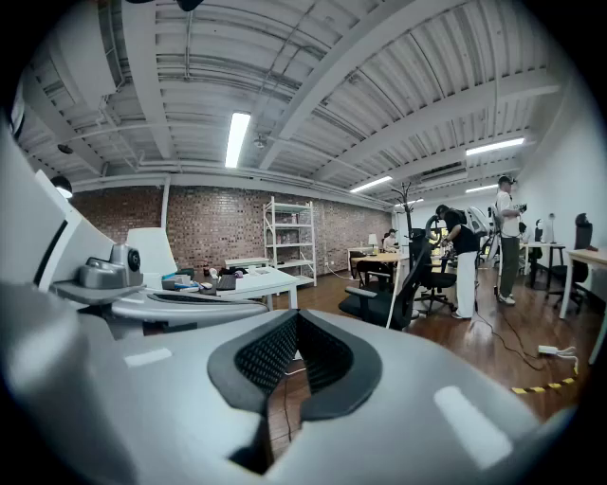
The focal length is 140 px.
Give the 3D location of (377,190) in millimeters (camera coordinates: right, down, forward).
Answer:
(2948, -1877, 4999)

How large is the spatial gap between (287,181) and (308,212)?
1067 millimetres

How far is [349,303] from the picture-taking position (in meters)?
1.101

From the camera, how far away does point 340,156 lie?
9.531ft

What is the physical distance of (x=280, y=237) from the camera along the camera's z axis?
2965 millimetres

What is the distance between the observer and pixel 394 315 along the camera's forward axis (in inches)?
32.10

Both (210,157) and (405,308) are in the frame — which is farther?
(210,157)

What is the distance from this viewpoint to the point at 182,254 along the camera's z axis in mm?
2351

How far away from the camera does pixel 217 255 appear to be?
2736mm

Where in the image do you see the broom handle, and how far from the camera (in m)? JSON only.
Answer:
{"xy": [395, 287], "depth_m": 0.884}

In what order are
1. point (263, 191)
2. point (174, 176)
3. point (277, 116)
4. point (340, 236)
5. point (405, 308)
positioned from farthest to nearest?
point (340, 236), point (263, 191), point (174, 176), point (277, 116), point (405, 308)

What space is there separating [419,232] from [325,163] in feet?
8.589

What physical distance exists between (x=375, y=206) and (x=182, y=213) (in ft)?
21.485

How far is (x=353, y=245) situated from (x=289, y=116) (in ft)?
14.211

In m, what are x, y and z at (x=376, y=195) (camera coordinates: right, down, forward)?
(3.090, -1.797, 5.345)

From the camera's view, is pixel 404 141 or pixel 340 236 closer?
pixel 404 141

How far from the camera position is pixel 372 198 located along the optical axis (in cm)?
488.6

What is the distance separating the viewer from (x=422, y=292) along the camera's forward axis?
186.3cm
